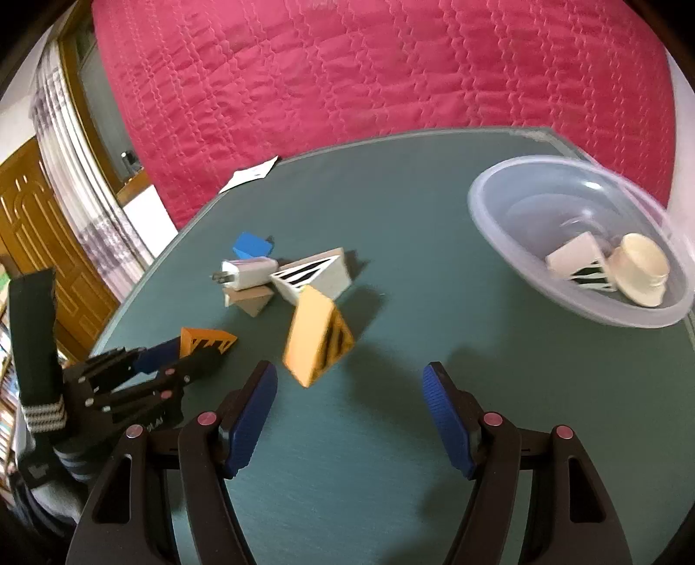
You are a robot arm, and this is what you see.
Which is farther from the spot the photo was taken from, the spot at (535, 178) or the spot at (541, 340)?
=> the spot at (535, 178)
i need the depth for the spot at (535, 418)
=> 10.1 cm
Estimate depth: the spot at (406, 419).
=> 12.7 cm
Compare the depth of the spot at (355, 289) and the spot at (309, 168); which is closer to the camera?
=> the spot at (355, 289)
How distant is the spot at (309, 168) from the spot at (541, 340)?
=> 46.3 cm
please estimate depth for the spot at (511, 370)
=> 12.4 cm
